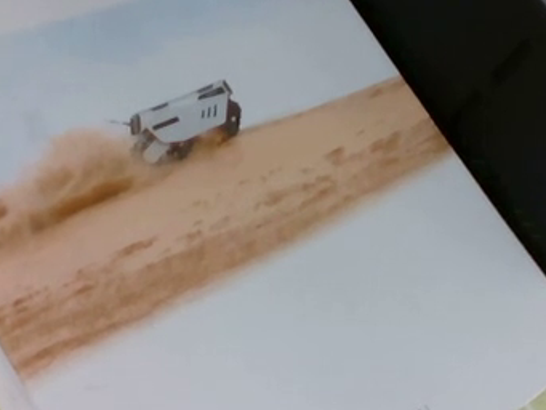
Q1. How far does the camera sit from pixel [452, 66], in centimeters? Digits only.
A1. 42.8

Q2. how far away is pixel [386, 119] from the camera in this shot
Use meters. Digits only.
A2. 0.435

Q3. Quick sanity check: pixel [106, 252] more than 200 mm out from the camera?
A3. yes

